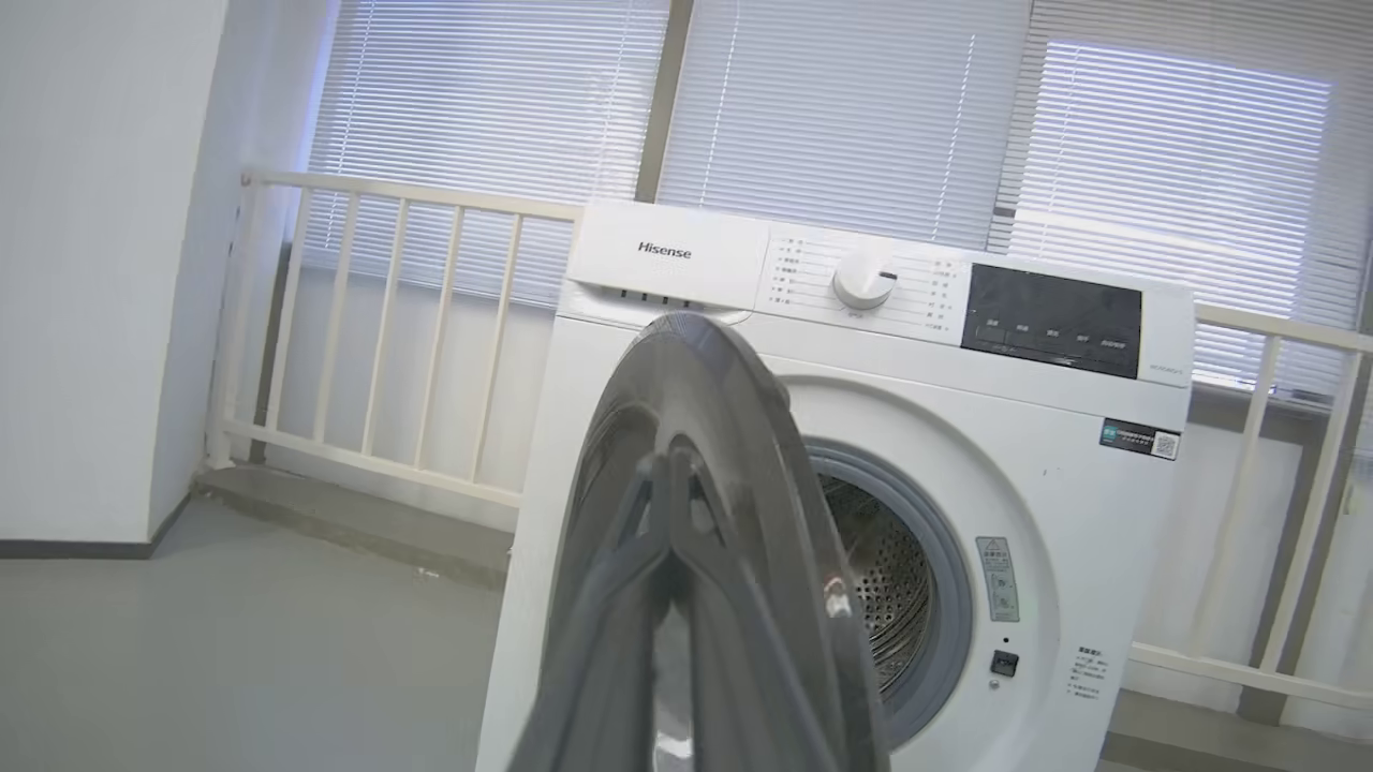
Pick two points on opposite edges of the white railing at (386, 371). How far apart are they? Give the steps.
Physical size ≈ 76.2 cm
Opposite edges: (373, 472), (412, 185)
Apparent size = √((412 - 373)² + (472 - 185)²) = 290 px
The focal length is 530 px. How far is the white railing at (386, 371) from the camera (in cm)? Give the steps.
Distance from the camera = focal length × physical size / apparent size = 530 × 76.2 / 290 = 139.3 cm
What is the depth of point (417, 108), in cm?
155.0
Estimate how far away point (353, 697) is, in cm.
85.3
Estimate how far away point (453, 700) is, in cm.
89.2
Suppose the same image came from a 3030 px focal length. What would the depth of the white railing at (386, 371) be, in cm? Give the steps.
Distance from the camera = focal length × physical size / apparent size = 3030 × 76.2 / 290 = 796.2 cm
